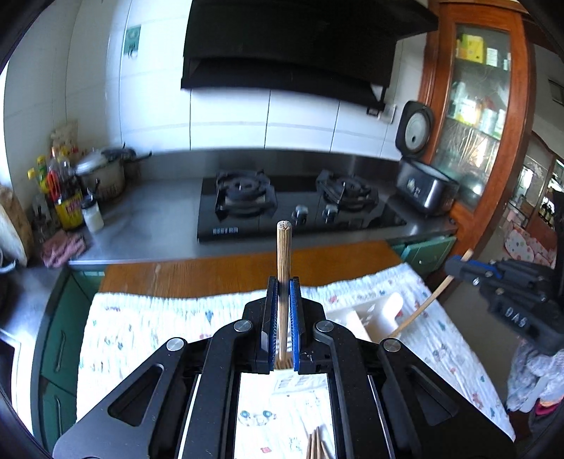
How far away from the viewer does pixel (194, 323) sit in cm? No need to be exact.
34 centimetres
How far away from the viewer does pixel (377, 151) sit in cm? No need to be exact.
109 centimetres
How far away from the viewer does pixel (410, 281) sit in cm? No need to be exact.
48 centimetres
